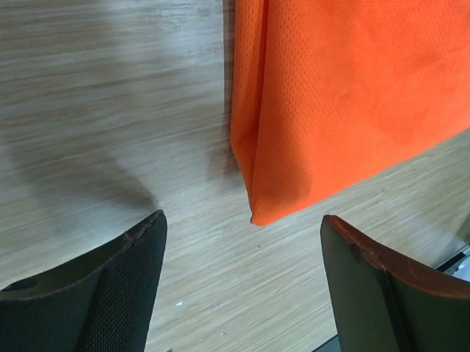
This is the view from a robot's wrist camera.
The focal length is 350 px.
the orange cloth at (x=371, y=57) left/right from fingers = right 5.3 cm
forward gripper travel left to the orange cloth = 4.8 cm
